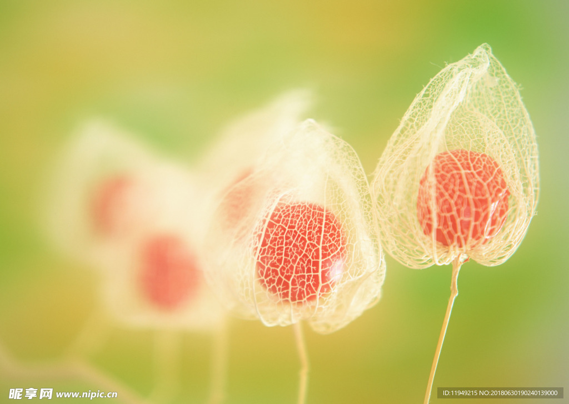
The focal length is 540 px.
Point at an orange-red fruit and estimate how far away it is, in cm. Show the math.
Location: (301, 252)
Edge pixels: (289, 300), (312, 204)
Apparent span = sqrt((312 - 289)^2 + (300 - 204)^2) = 99 px
True span ≈ 1.7 cm
Distance = focal length * true span / apparent span = 540 * 1.7 / 99 = 9.3 cm
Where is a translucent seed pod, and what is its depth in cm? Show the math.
Location: (458, 170)
Edge pixels: (429, 265), (489, 47)
Apparent span = sqrt((489 - 429)^2 + (265 - 47)^2) = 226 px
True span ≈ 4.0 cm
Distance = focal length * true span / apparent span = 540 * 4.0 / 226 = 9.6 cm
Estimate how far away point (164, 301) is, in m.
0.111
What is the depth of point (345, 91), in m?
0.114
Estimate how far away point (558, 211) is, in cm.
11.8
